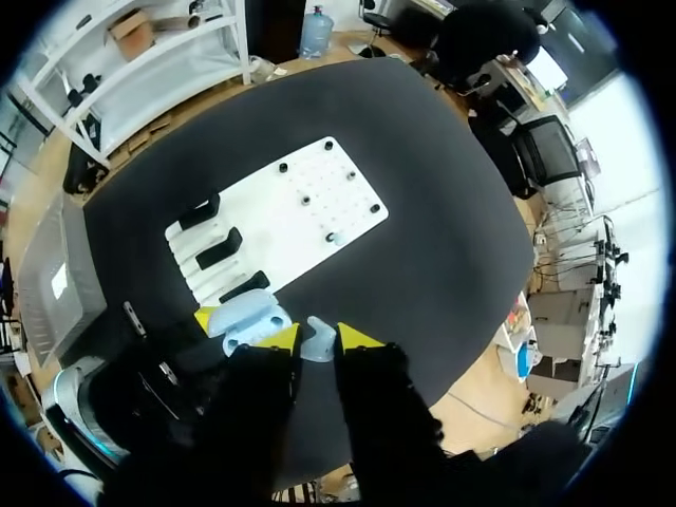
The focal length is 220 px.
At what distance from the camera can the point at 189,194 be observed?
0.282 metres

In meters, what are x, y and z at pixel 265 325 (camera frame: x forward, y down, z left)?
(0.134, 0.051, 0.038)

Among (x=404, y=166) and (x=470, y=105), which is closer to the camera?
(x=404, y=166)

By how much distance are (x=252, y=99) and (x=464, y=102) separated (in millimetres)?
2151

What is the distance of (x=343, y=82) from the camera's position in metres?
0.369

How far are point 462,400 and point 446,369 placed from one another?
1.258 meters

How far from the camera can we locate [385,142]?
35.4 cm

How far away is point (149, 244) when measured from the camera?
258 millimetres

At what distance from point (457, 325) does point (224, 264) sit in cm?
38.4

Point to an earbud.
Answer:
(317, 342)

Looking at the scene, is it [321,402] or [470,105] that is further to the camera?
[470,105]

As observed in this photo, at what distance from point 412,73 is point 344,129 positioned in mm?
331

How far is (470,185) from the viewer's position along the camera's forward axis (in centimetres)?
38.0

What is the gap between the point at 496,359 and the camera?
3.584ft

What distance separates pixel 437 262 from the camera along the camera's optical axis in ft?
1.090

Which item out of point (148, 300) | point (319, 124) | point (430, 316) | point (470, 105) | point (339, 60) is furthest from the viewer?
point (470, 105)

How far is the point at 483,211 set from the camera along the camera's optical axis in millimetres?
375

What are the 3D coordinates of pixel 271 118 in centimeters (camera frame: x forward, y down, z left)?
(32.6, -21.6, 9.0)
